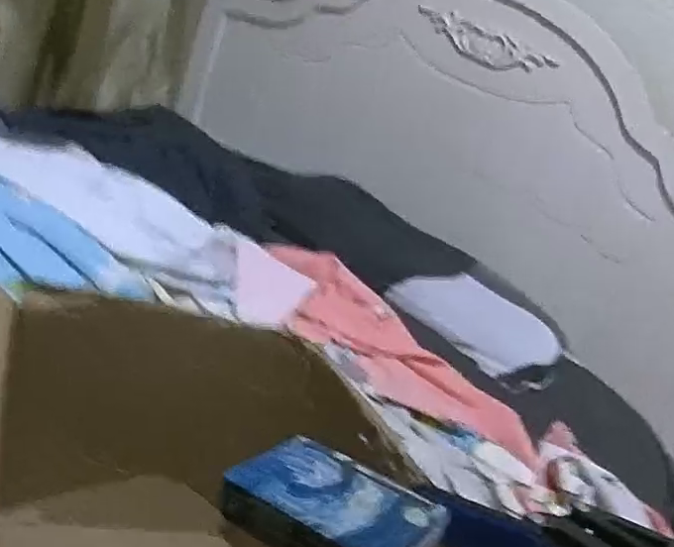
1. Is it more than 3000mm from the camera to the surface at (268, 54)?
No.
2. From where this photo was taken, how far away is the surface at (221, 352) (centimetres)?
31.7cm.
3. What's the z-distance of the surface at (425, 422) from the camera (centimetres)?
63.2cm.
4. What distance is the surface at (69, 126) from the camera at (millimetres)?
847mm.
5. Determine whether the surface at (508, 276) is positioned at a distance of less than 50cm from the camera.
No.
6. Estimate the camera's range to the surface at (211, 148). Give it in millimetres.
1369mm.
